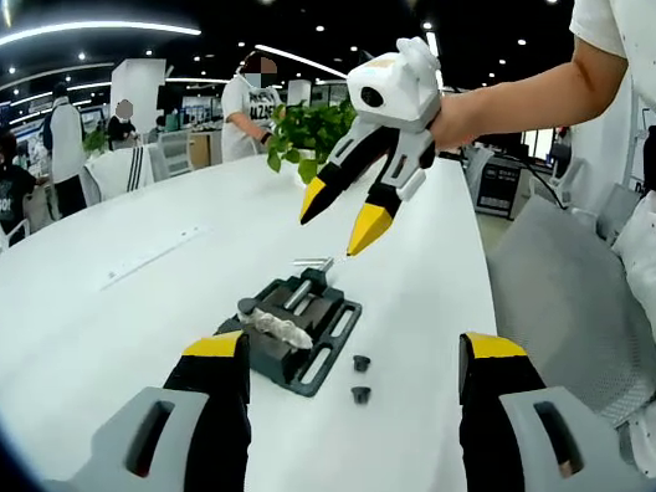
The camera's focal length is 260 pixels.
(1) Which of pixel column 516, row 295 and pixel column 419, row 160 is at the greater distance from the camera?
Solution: pixel column 516, row 295
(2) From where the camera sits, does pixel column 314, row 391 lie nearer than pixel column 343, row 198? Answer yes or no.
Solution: yes
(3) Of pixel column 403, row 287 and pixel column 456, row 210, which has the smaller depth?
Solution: pixel column 403, row 287
